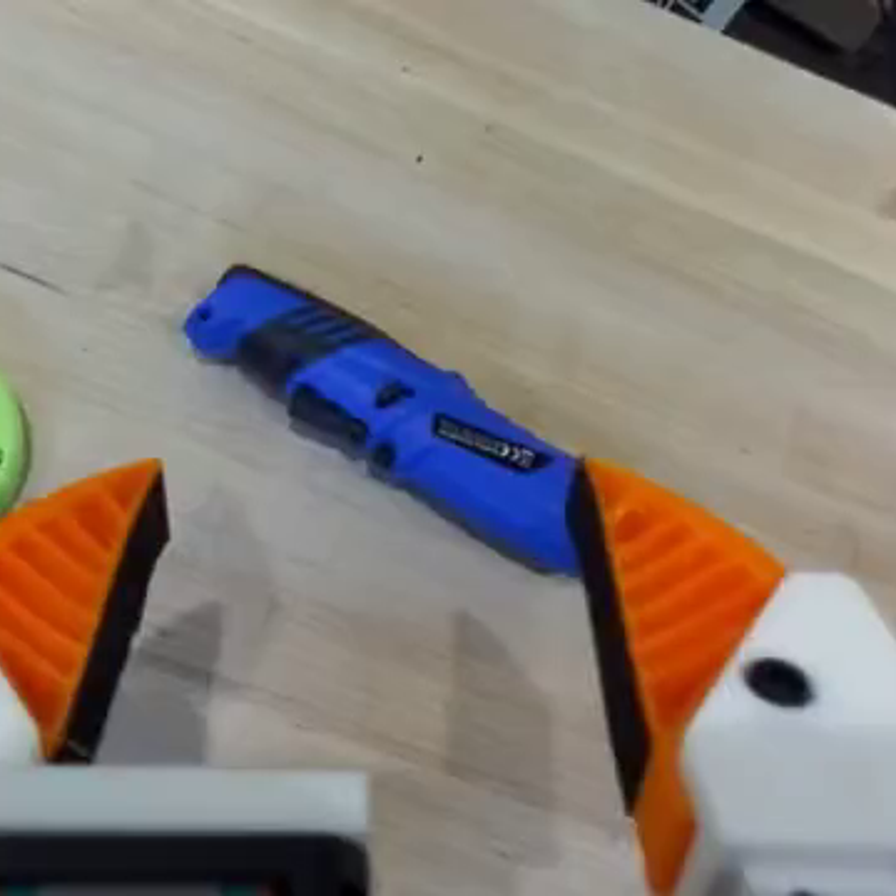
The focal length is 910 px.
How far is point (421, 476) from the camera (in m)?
0.371
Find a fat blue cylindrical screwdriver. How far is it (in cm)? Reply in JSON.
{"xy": [387, 416], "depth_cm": 36.9}
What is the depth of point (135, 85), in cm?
44.8
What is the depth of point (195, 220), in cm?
42.7
